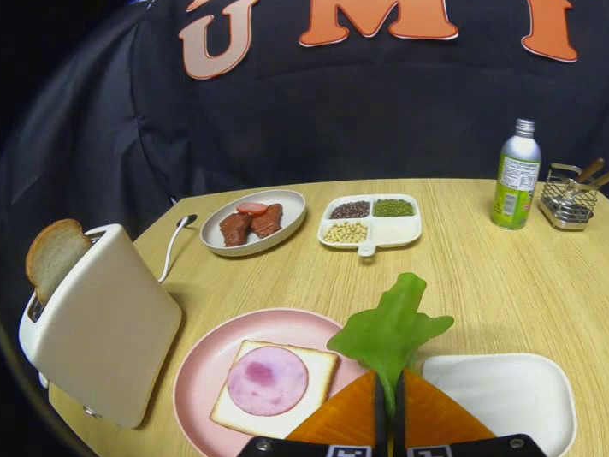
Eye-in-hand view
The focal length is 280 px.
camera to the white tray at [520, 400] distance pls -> Approximately 13.2 cm
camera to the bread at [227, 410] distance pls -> Approximately 18.9 cm
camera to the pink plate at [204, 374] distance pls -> Approximately 23.4 cm
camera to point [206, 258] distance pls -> Approximately 47.2 cm
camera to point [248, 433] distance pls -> Approximately 16.6 cm
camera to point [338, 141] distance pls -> Approximately 68.0 cm
